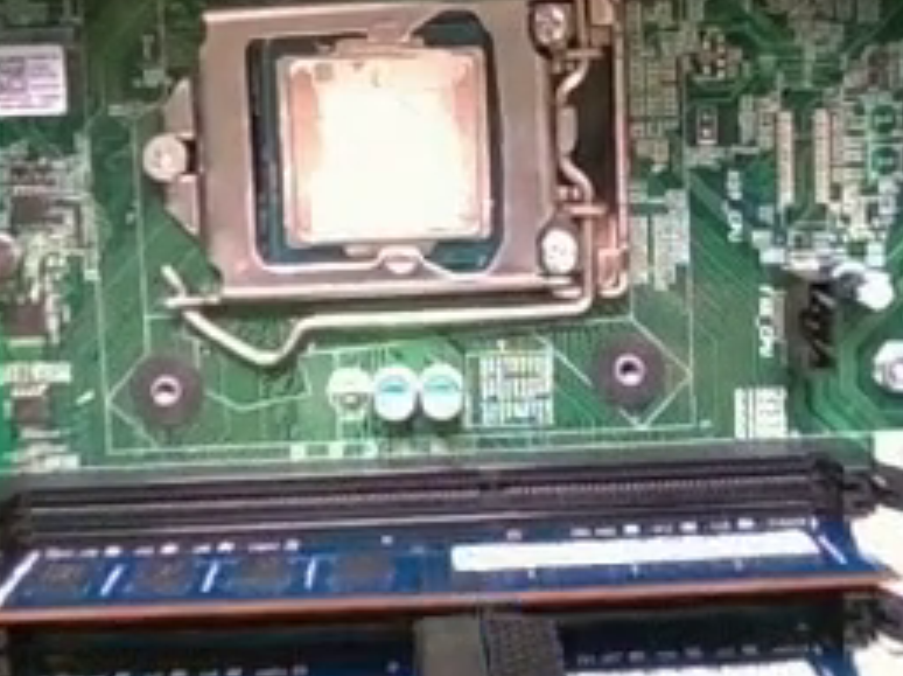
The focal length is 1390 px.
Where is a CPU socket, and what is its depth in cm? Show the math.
Location: (362, 155)
Edge pixels: (166, 193), (626, 151)
Span in pixels = sqrt((626 - 166)^2 + (193 - 151)^2) = 462 px
True span: about 7.3 cm
Depth = focal length * true span / span in pixels = 1390 * 7.3 / 462 = 22.0 cm
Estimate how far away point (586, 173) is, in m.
0.219
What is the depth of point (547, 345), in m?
0.224
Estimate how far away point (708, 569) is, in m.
0.204
